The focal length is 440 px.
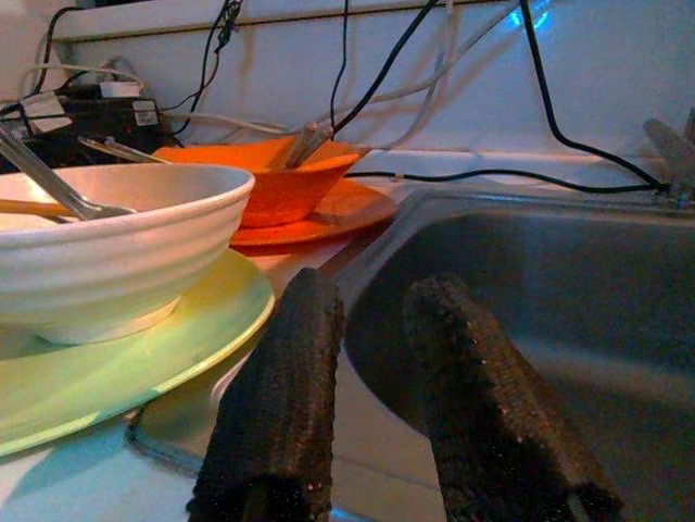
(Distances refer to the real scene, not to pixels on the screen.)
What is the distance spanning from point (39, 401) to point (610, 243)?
42.9 cm

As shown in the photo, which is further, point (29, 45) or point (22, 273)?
point (29, 45)

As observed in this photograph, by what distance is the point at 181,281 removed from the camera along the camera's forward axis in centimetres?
18.3

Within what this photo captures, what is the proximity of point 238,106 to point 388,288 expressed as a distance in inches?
16.91

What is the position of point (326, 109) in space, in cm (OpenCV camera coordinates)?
(-2.9, -18.9, 55.3)

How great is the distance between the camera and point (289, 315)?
0.077 metres

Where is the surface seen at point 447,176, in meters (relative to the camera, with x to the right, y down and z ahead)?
(0.116, -0.095, 0.509)

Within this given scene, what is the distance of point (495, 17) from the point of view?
0.438 metres

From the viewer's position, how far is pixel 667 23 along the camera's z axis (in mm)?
398

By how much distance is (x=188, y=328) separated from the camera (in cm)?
20.1

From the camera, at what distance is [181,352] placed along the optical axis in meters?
0.181

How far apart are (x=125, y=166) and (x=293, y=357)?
24.2 centimetres

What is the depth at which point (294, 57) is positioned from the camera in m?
0.547

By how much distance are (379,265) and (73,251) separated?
0.198 meters

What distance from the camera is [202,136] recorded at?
648mm

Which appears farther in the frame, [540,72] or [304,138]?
[540,72]
